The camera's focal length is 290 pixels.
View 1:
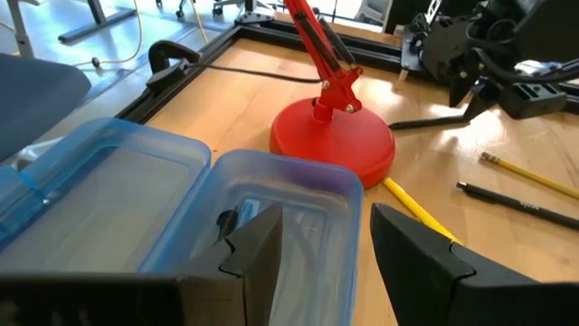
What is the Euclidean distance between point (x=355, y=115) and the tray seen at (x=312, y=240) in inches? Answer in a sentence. The vector from point (x=355, y=115) to the tray seen at (x=312, y=240) has a length of 7.0 in.
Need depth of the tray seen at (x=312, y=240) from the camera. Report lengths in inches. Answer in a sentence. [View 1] Looking through the camera, the tray seen at (x=312, y=240) is about 10.4 in away.
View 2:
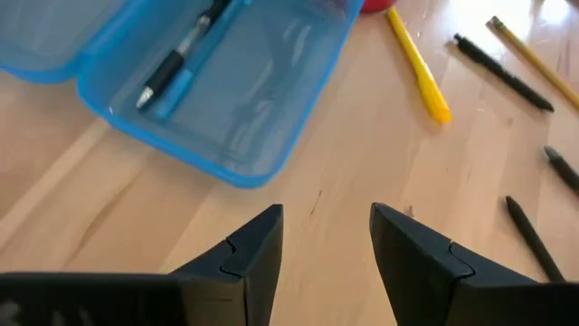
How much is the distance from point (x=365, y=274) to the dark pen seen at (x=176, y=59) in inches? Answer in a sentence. The actual distance between point (x=365, y=274) and the dark pen seen at (x=176, y=59) is close to 8.5 in.
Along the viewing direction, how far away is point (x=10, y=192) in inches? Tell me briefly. The depth of point (x=10, y=192) is 6.7 in.
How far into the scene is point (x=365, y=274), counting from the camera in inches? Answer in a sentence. As far as I can tell, point (x=365, y=274) is 8.7 in from the camera.
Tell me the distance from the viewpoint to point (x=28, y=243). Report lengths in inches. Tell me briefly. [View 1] Point (x=28, y=243) sits 9.1 in from the camera.
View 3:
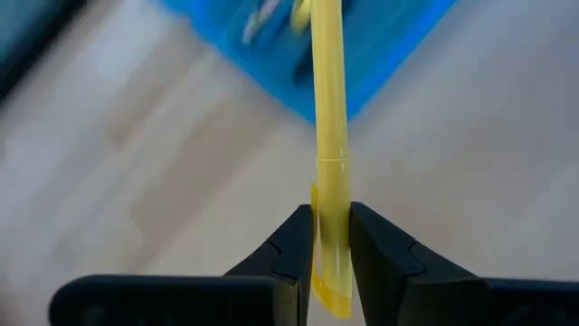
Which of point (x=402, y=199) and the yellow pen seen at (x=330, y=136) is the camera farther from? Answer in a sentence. In this photo, of point (x=402, y=199) and the yellow pen seen at (x=330, y=136), the more distant one is point (x=402, y=199).
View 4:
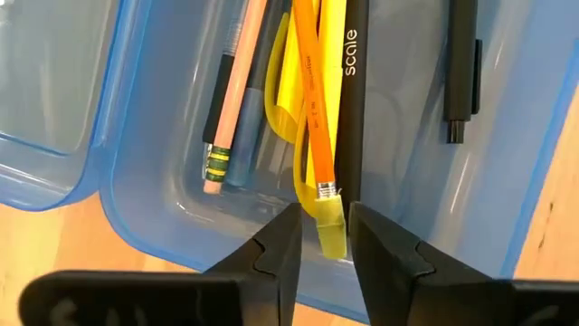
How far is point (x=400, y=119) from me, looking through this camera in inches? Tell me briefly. The photo places point (x=400, y=119) at a depth of 4.9 in.
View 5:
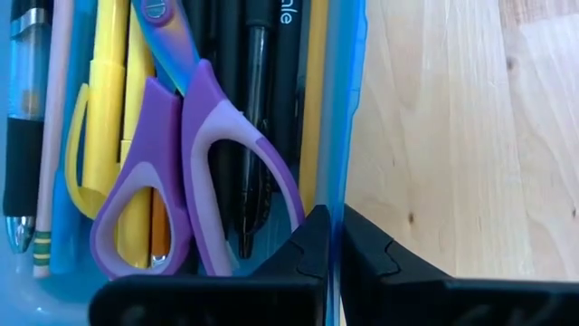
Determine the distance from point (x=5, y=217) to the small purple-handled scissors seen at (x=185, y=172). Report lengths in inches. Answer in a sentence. Measured point to point, point (x=5, y=217) and the small purple-handled scissors seen at (x=185, y=172) are 3.0 in apart.
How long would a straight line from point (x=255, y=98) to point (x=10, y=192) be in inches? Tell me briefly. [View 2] The 3D distance between point (x=255, y=98) and point (x=10, y=192) comes to 6.6 in.
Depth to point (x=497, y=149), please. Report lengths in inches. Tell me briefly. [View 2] The distance between the lens and point (x=497, y=149) is 11.9 in.
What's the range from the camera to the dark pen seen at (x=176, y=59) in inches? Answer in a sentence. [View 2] From where the picture was taken, the dark pen seen at (x=176, y=59) is about 8.7 in away.
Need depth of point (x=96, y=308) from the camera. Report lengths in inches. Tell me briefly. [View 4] The camera is separated from point (x=96, y=308) by 1.4 in.
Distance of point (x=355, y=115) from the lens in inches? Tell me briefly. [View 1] From the lens, point (x=355, y=115) is about 14.5 in away.
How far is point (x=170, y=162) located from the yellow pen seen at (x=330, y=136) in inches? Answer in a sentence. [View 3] The segment joining point (x=170, y=162) and the yellow pen seen at (x=330, y=136) has a length of 6.5 in.
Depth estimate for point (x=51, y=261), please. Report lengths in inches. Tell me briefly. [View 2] Measured from the camera, point (x=51, y=261) is 6.6 in away.
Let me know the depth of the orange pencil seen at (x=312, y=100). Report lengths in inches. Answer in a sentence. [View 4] The distance between the lens and the orange pencil seen at (x=312, y=100) is 4.4 in.
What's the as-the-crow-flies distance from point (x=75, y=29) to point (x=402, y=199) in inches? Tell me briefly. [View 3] Straight-line distance, point (x=75, y=29) to point (x=402, y=199): 12.9 in.
